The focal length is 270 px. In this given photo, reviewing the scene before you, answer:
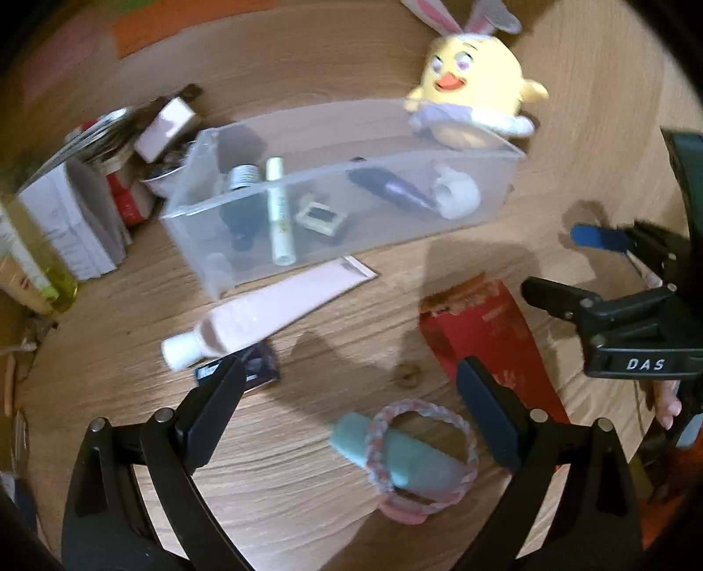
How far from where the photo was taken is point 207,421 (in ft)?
0.229

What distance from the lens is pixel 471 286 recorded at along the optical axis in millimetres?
147

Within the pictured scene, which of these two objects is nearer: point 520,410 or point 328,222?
point 520,410

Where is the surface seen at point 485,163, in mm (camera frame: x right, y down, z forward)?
(97, -87, 163)

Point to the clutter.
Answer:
(110, 185)

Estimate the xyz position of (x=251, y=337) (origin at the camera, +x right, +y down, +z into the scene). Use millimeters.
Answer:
(-59, 32, 151)

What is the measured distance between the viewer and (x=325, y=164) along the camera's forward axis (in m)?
0.291

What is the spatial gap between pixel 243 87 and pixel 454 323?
0.358m

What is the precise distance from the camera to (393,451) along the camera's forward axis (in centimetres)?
10.6

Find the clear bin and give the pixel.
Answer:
(352, 207)

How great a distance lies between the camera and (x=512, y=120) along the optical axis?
22.6cm

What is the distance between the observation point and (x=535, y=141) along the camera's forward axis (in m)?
0.287

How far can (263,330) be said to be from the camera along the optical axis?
0.154 meters

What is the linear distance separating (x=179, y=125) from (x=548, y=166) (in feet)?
1.559

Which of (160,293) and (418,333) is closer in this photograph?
(418,333)

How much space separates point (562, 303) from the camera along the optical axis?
112 mm

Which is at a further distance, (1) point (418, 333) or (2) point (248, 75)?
(2) point (248, 75)

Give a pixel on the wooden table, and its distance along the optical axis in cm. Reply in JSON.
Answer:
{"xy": [304, 446], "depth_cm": 11.9}

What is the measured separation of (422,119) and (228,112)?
0.251 meters

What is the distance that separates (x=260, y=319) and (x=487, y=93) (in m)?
0.332
